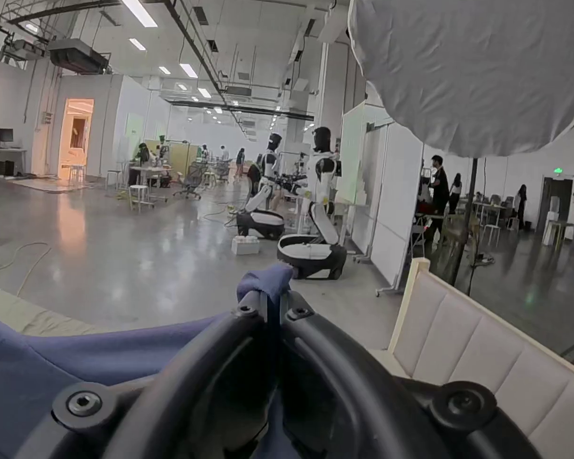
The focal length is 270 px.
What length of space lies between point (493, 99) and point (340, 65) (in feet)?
18.637

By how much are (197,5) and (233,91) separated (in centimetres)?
248.3

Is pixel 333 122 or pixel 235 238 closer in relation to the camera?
pixel 235 238

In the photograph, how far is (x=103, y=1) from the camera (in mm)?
2731

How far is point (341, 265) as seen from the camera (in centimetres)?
274.9

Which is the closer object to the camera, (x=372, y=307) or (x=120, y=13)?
(x=372, y=307)

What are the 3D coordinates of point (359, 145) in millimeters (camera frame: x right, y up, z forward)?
(1010, 1128, 3471)

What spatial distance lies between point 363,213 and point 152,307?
9.731ft

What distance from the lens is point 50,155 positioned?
5.057 meters

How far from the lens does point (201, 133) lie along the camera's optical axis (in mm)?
6342

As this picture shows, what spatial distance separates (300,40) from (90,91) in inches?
221.52

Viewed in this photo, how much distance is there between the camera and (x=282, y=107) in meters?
6.486

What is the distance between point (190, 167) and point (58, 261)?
4.382 metres

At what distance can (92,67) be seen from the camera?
15.378ft

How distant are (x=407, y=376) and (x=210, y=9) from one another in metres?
7.409

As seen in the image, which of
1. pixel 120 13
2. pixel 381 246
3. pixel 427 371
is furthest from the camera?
pixel 120 13

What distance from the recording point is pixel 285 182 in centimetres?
251.8

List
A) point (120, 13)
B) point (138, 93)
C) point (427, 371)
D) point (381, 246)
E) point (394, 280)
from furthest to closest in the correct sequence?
point (138, 93) > point (120, 13) > point (381, 246) > point (394, 280) > point (427, 371)

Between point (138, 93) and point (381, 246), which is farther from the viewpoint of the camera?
point (138, 93)

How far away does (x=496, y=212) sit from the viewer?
4.926 m

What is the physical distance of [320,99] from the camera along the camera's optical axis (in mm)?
5409

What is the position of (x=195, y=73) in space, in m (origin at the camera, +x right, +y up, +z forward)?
(-2.470, 4.107, 6.047)

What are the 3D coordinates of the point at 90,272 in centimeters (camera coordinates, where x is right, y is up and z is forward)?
(-183.3, -48.5, 208.9)
